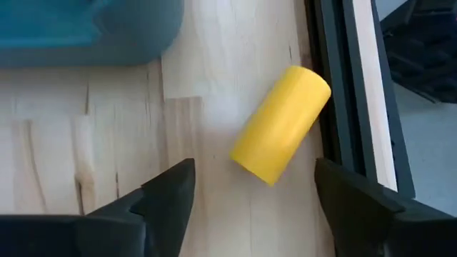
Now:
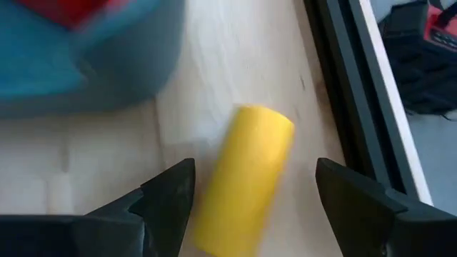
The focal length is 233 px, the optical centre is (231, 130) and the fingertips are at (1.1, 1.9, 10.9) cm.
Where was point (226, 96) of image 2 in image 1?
[221, 63]
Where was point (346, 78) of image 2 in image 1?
[326, 54]
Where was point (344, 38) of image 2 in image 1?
[330, 20]
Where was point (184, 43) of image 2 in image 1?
[186, 13]
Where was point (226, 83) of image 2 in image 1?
[222, 51]
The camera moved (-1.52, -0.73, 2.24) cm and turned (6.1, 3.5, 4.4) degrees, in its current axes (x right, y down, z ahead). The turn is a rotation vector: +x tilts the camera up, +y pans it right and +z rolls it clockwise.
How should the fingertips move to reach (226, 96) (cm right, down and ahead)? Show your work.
Same point in image 1: (221, 63)
Lens distortion: small
Without the rotation = (221, 63) rotated by (-6.1, -3.5, -4.4) degrees = (203, 90)
Shift in x = 203 - 226 = -23 px
Pixels from centre = 203 - 231 = -28 px
Depth = (focal length * move right - pixels from centre * move ahead) / shift = (233 * (-1.52) - (-28) * 2.24) / (-23) = (-354.16 - (-62.72)) / (-23) = -291.44 / (-23) = 12.7 cm
Right of the camera = (x - centre x) * depth / focal length = (226 - 231) * 12.7 / 233 = -0.3 cm
Down from the camera = (y - centre y) * depth / focal length = (96 - 130) * 12.7 / 233 = -1.9 cm
From the fingertips = (right, down, depth) - fingertips = (-0.3, -1.9, 12.7) - (1.1, 1.9, 10.9) = (-1.4, -3.8, 1.8) cm
If I closed now, would that point be between the fingertips? no
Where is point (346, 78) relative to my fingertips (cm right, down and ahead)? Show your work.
Same point in image 1: (326, 54)
Lens distortion: small
Without the rotation = (326, 54) rotated by (-6.1, -3.5, -4.4) degrees = (302, 76)
Shift in x = 302 - 346 = -44 px
Pixels from centre = 302 - 231 = 71 px
Depth = (focal length * move right - pixels from centre * move ahead) / shift = (233 * (-1.52) - 71 * 2.24) / (-44) = (-354.16 - 159.04) / (-44) = -513.2 / (-44) = 11.7 cm
Right of the camera = (x - centre x) * depth / focal length = (346 - 231) * 11.7 / 233 = 5.8 cm
Down from the camera = (y - centre y) * depth / focal length = (78 - 130) * 11.7 / 233 = -2.6 cm
From the fingertips = (right, down, depth) - fingertips = (5.8, -2.6, 11.7) - (1.1, 1.9, 10.9) = (4.7, -4.5, 0.8) cm
If I closed now, would that point be between the fingertips? no
